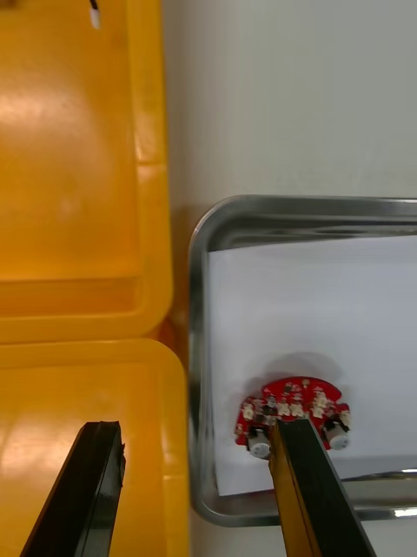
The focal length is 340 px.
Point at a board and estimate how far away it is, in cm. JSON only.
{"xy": [296, 405], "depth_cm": 26.7}
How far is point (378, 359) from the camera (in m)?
0.279
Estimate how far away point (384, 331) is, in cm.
27.4
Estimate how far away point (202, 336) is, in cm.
23.8
